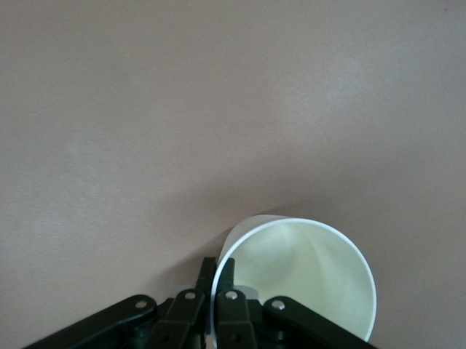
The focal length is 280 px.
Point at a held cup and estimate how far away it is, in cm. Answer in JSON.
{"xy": [306, 268], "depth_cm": 19.7}
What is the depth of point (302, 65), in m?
0.23
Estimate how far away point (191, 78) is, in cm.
22.1
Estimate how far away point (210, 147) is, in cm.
21.9
